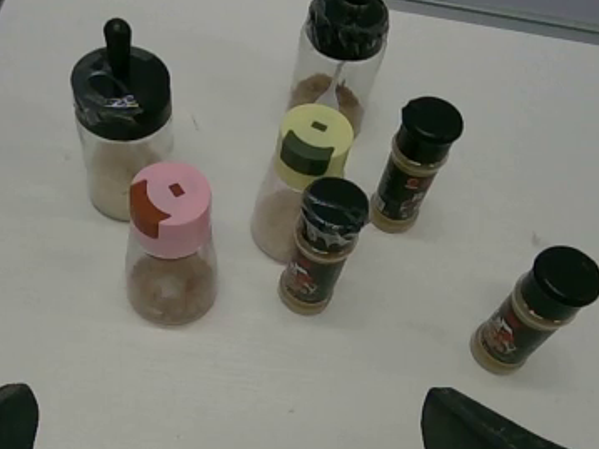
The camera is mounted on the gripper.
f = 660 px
- Quick check: width of the pink-capped jar seen at (x=169, y=247)? I need it in inches. Roughly is fine.
- Best guess: 2 in.
- Does a 2 in opening suffice to grasp the black flip cap seen at (x=563, y=284) across its width? Return a boolean.
- true
